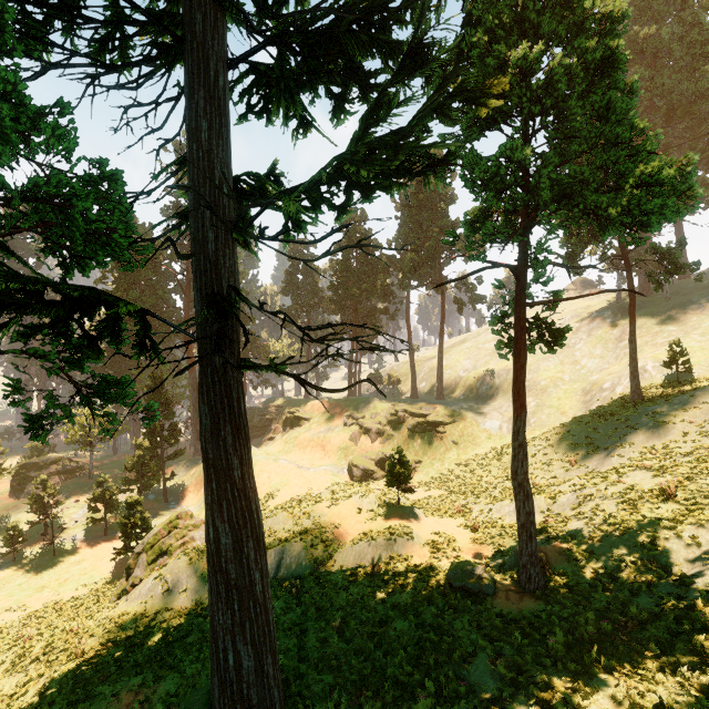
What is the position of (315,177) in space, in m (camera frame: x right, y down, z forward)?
(-1.19, -5.36, 10.75)

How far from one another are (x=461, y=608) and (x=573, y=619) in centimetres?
367

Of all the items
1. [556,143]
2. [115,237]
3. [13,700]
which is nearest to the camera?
[115,237]

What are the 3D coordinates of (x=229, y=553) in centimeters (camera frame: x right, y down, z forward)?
(-351, 560, 998)

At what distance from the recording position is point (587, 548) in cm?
1359

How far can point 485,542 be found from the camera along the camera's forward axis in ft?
57.2

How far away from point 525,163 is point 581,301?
2635 inches

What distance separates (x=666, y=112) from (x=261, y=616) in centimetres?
7663

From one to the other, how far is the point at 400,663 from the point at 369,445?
33.6 metres

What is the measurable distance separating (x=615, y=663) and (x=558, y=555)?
18.7 feet

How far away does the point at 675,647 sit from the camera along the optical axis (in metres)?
8.47

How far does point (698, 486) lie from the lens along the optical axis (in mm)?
14016

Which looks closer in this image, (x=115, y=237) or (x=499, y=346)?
(x=115, y=237)

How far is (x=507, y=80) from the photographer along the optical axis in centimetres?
938

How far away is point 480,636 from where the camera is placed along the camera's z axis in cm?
1102

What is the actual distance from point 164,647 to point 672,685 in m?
17.8

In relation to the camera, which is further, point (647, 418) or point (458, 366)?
point (458, 366)

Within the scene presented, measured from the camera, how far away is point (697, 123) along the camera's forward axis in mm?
52781

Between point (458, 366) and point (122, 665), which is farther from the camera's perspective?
point (458, 366)

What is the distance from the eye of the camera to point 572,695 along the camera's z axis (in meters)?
7.91

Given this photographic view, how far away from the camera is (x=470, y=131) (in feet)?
41.5

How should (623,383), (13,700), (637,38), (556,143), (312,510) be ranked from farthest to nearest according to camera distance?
1. (637,38)
2. (623,383)
3. (312,510)
4. (13,700)
5. (556,143)

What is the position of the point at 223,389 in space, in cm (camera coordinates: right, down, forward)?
(-385, 102, 1041)
